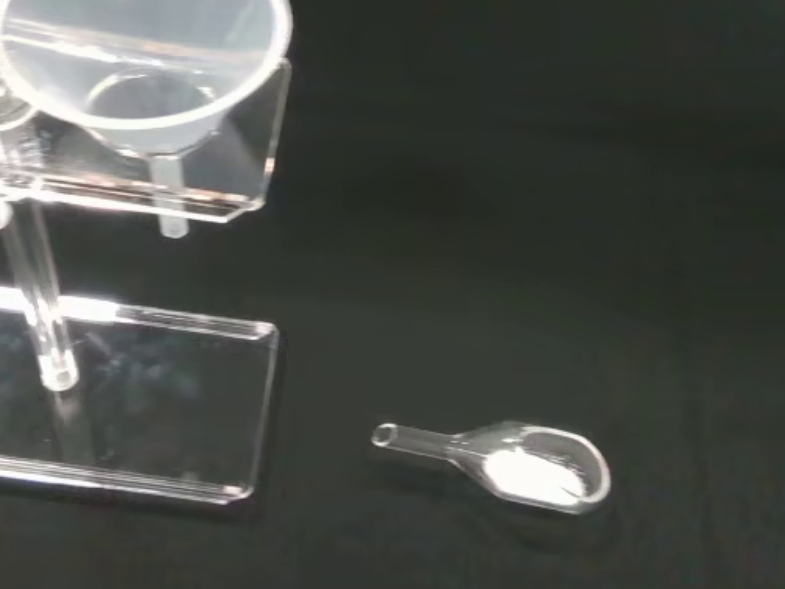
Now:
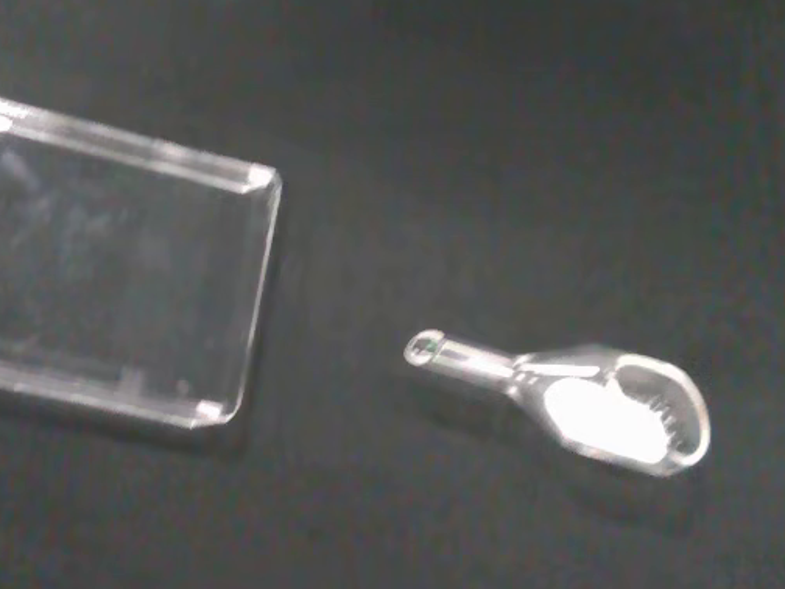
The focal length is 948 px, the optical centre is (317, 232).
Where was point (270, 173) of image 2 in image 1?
[271, 326]
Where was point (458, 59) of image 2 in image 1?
[413, 223]
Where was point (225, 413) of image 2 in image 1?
[243, 492]
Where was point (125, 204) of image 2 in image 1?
[171, 357]
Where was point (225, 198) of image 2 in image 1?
[240, 346]
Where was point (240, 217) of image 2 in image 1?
[251, 357]
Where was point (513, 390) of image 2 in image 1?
[453, 460]
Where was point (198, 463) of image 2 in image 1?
[228, 528]
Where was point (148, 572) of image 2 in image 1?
out of view
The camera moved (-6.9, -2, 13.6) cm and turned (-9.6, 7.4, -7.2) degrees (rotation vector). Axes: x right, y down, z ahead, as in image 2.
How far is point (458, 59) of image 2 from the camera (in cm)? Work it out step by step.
Match in image 1: (413, 223)
Lens distortion: small
Without the rotation = (413, 223) rotated by (9.6, -7.4, 7.2) degrees = (301, 68)
Disparity in x = 301 − 458 = -157 px
Pixels from centre = 301 − 317 = -16 px
Depth = (focal length × move right − pixels from centre × move ahead) ÷ disparity = (948 × (-6.9) − (-16) × 13.6) ÷ (-157) = (-6541.2 − (-217.6)) ÷ (-157) = -6323.6 ÷ (-157) = 40.3 cm
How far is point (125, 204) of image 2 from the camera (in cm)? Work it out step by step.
Match in image 1: (171, 357)
Lens distortion: small
Without the rotation = (171, 357) rotated by (9.6, -7.4, 7.2) degrees = (39, 171)
Disparity in x = 39 − 125 = -86 px
Pixels from centre = 39 − 317 = -278 px
Depth = (focal length × move right − pixels from centre × move ahead) ÷ disparity = (948 × (-6.9) − (-278) × 13.6) ÷ (-86) = (-6541.2 − (-3780.8)) ÷ (-86) = -2760.4 ÷ (-86) = 32.1 cm
